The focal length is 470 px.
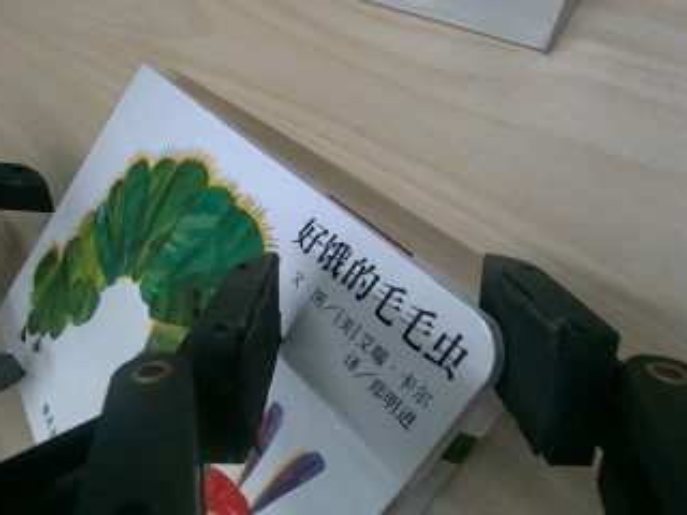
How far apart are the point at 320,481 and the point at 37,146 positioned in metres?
0.232

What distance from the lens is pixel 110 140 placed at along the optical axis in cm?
19.8

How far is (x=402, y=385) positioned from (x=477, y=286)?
0.046 metres

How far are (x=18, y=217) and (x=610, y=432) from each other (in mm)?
265

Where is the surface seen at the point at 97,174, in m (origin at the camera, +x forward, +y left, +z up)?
(0.199, 0.106, 0.036)

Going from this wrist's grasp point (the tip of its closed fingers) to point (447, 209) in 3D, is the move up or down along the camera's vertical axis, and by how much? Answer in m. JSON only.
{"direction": "up", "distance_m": 0.022}

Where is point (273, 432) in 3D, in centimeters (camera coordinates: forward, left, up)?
(10.4, 1.6, -3.9)

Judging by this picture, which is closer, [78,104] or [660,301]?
[660,301]

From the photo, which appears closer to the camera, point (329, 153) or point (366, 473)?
point (366, 473)

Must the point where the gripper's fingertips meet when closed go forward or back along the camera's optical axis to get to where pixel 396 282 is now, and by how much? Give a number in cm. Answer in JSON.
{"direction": "back", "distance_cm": 1.9}

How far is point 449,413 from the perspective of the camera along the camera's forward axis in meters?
0.083

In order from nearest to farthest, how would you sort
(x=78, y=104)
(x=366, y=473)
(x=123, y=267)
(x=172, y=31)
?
(x=366, y=473)
(x=123, y=267)
(x=172, y=31)
(x=78, y=104)

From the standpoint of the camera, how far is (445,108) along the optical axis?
13.8cm

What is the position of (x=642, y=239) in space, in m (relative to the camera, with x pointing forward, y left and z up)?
(0.109, -0.070, 0.004)

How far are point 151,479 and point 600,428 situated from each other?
0.065 meters

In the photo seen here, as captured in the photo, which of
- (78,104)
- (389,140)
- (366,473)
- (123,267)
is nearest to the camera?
(366,473)

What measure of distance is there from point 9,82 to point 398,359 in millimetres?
289

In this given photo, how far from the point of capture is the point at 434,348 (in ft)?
0.285

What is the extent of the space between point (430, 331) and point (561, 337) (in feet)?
0.080

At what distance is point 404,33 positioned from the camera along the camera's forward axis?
14.9 centimetres

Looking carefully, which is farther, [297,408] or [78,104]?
[78,104]

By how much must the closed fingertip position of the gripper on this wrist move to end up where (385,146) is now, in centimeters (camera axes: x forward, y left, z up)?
(3.2, -0.5, 4.3)

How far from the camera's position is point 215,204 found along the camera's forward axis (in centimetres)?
15.1

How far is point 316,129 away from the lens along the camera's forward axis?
15.8 centimetres

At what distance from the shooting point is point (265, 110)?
170mm

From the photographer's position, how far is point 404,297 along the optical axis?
92mm

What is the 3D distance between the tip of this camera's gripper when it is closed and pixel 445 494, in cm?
5.5
